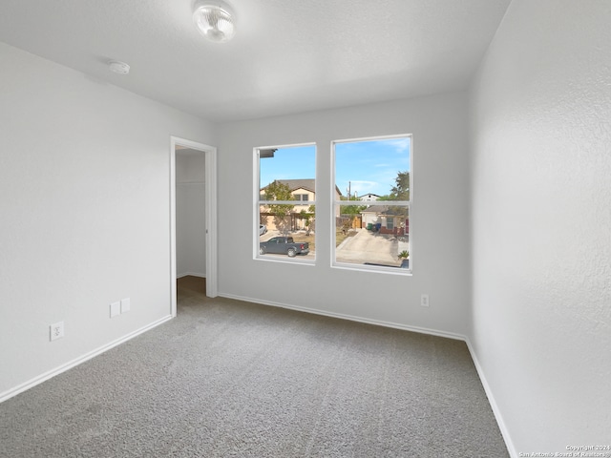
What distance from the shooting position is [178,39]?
1982 millimetres

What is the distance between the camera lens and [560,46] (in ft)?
3.42

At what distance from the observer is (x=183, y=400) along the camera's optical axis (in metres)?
1.98

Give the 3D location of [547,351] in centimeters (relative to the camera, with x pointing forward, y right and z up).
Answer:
(116, 99, -50)

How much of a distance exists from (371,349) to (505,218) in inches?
66.7

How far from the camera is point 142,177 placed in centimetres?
305

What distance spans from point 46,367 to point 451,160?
13.2 ft

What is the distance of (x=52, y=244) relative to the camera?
7.50 ft

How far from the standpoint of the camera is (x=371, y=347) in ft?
8.99

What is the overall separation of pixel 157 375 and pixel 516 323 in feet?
8.33

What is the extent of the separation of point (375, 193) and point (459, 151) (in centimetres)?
94

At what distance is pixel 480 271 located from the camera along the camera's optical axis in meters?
2.32

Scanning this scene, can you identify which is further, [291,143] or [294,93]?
[291,143]

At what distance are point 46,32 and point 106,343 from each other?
2560mm

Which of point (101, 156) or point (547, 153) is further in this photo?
point (101, 156)

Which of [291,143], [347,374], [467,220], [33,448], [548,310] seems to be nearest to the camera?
[548,310]

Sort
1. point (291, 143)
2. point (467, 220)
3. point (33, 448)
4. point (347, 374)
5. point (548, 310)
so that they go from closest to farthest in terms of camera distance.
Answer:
point (548, 310), point (33, 448), point (347, 374), point (467, 220), point (291, 143)

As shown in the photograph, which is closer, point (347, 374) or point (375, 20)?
point (375, 20)

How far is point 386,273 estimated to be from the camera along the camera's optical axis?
3.21 m

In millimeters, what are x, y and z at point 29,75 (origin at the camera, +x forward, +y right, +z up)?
(2121, -2076, 1151)

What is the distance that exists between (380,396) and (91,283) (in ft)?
8.73

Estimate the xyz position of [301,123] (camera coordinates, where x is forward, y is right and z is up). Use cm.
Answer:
(355, -5, 133)

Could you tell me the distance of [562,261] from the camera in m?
1.04
